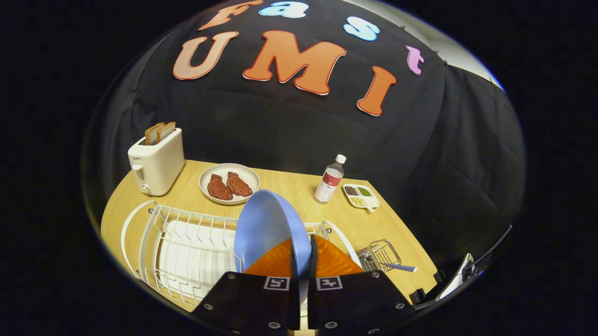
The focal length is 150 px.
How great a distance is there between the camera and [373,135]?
656 millimetres

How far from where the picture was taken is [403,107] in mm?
590

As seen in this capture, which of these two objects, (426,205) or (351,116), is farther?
(426,205)

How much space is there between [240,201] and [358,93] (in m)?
0.636

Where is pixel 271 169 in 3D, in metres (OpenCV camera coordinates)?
(-0.138, -0.027, 0.663)

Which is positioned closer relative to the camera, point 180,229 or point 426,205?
point 180,229

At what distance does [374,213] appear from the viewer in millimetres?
513

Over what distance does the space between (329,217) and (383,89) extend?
66.9 centimetres

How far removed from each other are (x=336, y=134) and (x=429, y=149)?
642 millimetres

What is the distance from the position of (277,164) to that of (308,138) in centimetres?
18.3

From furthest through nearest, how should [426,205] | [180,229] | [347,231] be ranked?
[426,205] → [347,231] → [180,229]

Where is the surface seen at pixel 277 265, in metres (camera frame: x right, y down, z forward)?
(-0.018, 0.072, 0.087)

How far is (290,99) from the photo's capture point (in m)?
0.505

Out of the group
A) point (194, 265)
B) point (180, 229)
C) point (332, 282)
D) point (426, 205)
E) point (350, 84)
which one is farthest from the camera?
point (426, 205)

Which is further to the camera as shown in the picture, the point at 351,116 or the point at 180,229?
the point at 351,116

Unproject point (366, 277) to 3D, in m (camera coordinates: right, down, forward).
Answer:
(0.036, 0.066, 0.060)

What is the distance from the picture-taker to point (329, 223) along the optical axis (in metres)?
0.295

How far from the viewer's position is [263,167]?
0.651m

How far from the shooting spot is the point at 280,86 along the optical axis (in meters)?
0.467

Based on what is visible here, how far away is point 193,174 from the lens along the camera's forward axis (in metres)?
0.409

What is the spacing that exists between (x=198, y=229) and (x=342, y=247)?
0.352 m

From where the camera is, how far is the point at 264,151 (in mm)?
609

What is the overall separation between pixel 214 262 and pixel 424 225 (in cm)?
105.8
